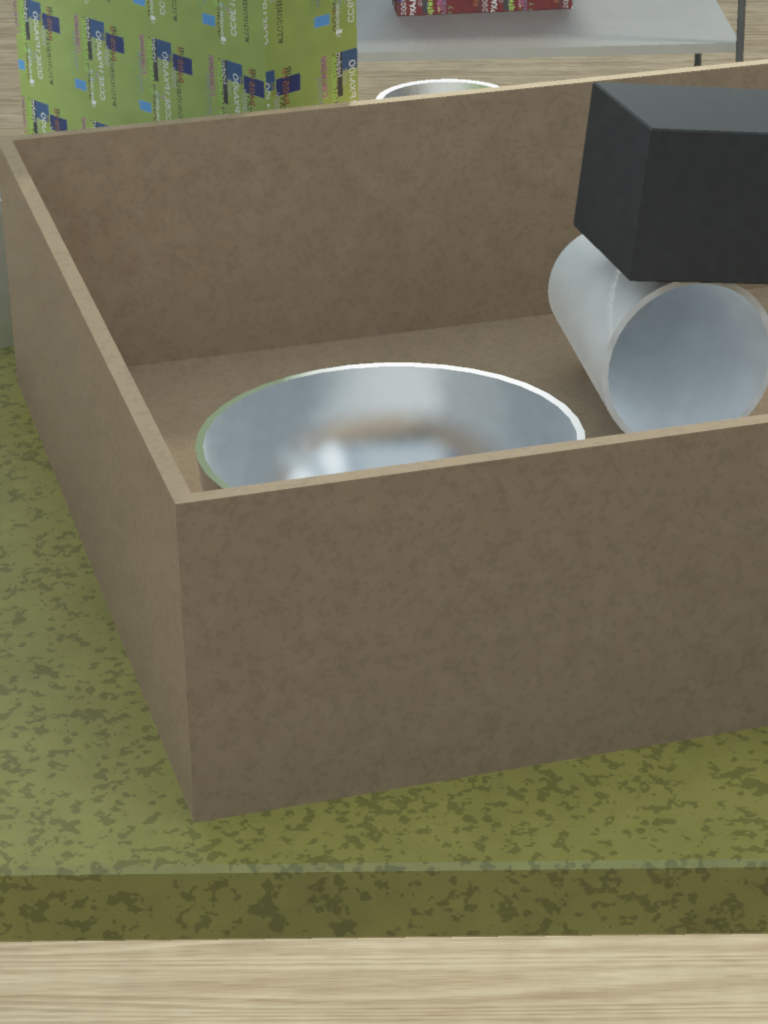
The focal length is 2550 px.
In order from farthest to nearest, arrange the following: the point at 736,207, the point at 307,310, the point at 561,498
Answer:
the point at 307,310, the point at 736,207, the point at 561,498

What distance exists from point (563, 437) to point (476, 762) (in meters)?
0.165

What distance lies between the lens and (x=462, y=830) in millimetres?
857

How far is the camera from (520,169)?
1229 millimetres

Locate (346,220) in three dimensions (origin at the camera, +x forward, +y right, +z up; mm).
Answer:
(1215, -18, 139)

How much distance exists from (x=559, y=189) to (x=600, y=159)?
0.138 metres

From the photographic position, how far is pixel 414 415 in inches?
41.13

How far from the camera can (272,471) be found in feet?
3.370

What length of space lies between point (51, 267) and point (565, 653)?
289mm

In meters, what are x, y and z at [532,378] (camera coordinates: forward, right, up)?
(1.194, 0.070, 0.063)

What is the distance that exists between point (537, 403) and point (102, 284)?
272mm

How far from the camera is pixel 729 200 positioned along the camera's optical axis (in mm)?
1064

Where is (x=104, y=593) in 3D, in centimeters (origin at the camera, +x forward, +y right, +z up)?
(100.9, -11.1, -3.2)

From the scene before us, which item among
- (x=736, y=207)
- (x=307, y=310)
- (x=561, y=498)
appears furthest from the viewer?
(x=307, y=310)

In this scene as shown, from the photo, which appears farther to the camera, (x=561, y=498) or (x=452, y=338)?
(x=452, y=338)

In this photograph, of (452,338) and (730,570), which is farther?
(452,338)

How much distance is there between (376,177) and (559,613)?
1.303 feet

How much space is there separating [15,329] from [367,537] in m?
0.400

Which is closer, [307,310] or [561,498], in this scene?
[561,498]

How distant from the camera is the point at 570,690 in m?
0.884

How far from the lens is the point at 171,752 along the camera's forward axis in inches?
35.16

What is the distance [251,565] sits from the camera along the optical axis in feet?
2.717

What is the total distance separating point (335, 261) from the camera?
122.2 cm
